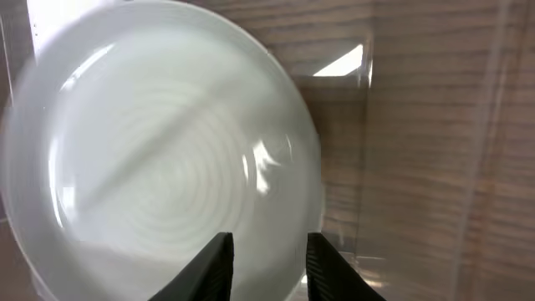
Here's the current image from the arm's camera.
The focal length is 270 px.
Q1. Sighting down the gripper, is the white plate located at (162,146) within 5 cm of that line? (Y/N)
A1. N

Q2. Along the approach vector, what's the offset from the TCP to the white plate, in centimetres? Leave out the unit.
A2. 8.0

